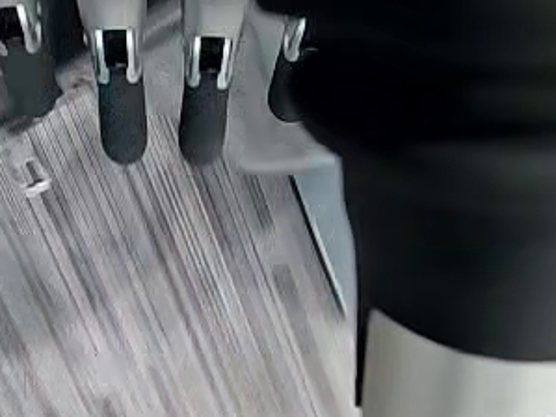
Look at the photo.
depth at the spot at pixel x=145, y=192:
673 millimeters
camera range to the spot at pixel x=166, y=196:
687 millimeters
farthest of the spot at pixel x=450, y=322 and the spot at pixel x=112, y=216:
the spot at pixel x=112, y=216
distance the spot at pixel x=97, y=166 to the spot at pixel x=112, y=216:
61 millimeters
measured depth of the spot at pixel x=339, y=378:
824 millimeters
camera range to the spot at pixel x=97, y=166:
644 millimeters
Distance (the spot at pixel x=339, y=378, the spot at pixel x=450, y=322):
791 millimeters
the spot at pixel x=205, y=265 depth:
715 millimeters
